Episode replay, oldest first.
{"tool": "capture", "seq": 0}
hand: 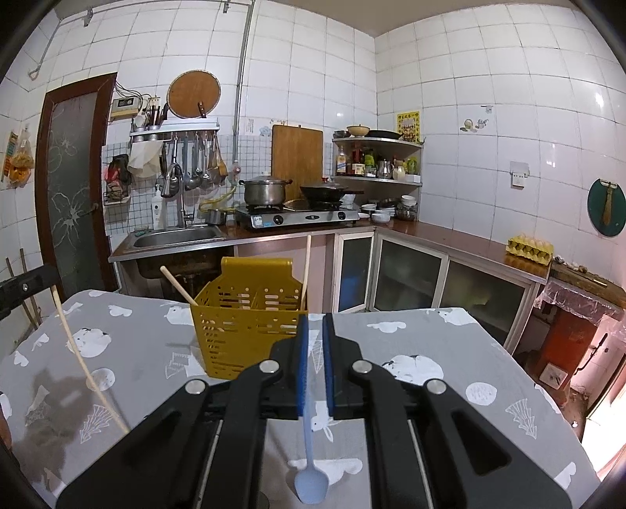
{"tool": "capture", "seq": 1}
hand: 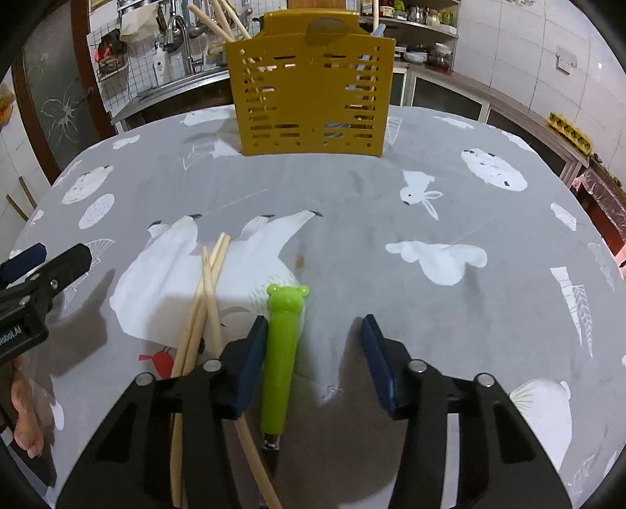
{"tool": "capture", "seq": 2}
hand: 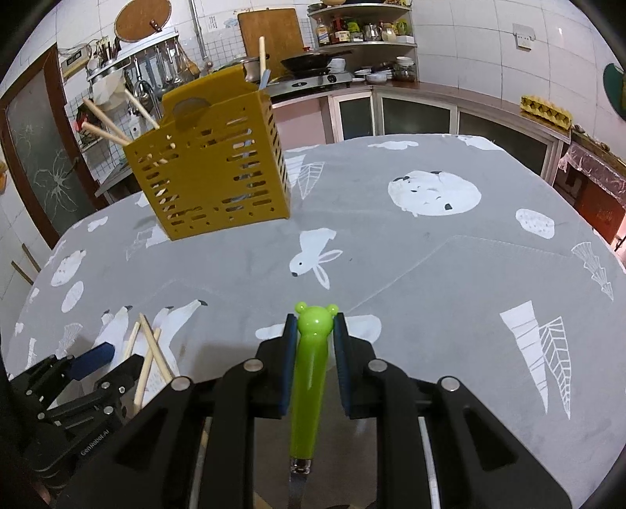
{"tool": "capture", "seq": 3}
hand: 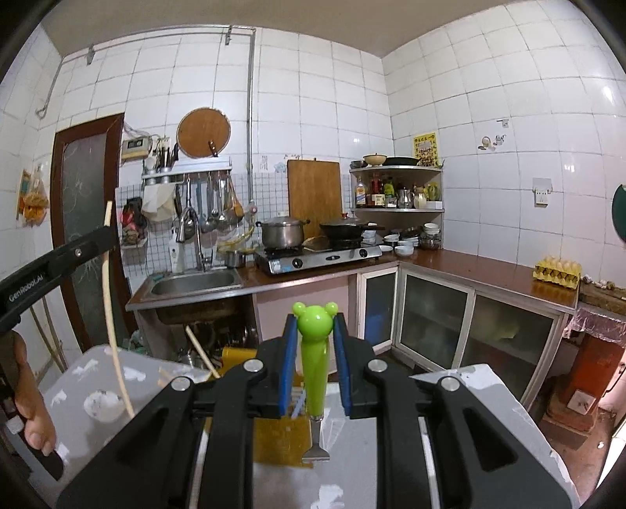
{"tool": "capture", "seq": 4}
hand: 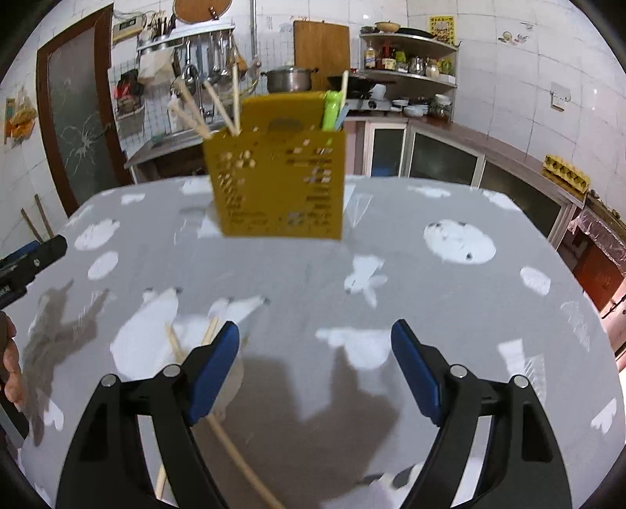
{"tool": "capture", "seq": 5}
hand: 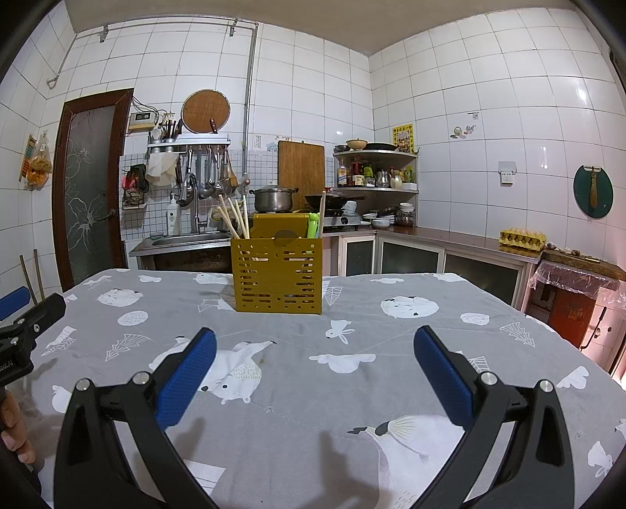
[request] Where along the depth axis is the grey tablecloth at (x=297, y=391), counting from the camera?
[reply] Approximately 220 millimetres.
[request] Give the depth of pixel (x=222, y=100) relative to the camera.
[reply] Approximately 1424 millimetres.
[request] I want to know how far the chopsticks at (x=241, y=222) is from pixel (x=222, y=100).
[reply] Approximately 1572 millimetres.
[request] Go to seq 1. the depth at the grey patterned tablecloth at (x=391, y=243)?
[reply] Approximately 161 millimetres.
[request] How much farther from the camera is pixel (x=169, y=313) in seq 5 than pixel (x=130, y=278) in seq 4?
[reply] 132 millimetres.
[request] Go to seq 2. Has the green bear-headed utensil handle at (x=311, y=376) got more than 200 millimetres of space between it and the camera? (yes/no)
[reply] No.
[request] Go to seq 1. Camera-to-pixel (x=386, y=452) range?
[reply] Approximately 84 millimetres.
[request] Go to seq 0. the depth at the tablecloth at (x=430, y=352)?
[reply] Approximately 373 millimetres.
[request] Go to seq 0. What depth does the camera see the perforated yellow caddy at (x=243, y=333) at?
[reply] Approximately 286 millimetres.
